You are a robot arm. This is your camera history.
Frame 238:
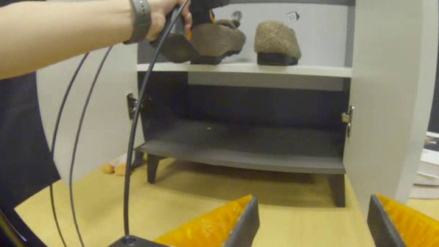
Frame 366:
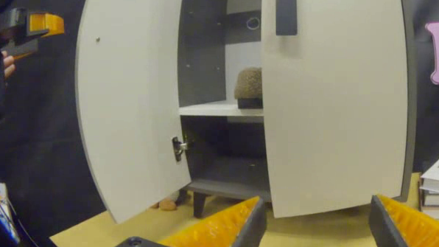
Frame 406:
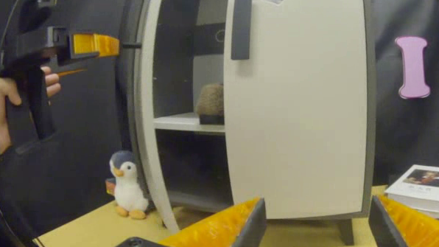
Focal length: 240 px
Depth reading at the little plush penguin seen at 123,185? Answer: Around 24.6 in.
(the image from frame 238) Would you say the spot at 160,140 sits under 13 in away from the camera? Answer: No.
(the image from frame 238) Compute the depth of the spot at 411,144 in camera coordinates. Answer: Around 5.2 in.
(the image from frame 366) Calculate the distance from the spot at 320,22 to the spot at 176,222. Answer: Around 23.6 in.
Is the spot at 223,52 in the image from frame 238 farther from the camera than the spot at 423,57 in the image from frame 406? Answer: No.
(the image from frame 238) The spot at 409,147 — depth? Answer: Around 5.3 in.
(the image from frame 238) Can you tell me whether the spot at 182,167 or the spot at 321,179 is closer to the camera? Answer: The spot at 321,179.
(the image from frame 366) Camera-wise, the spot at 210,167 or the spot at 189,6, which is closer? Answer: The spot at 189,6.
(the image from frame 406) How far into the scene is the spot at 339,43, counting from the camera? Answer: Around 13.3 in.
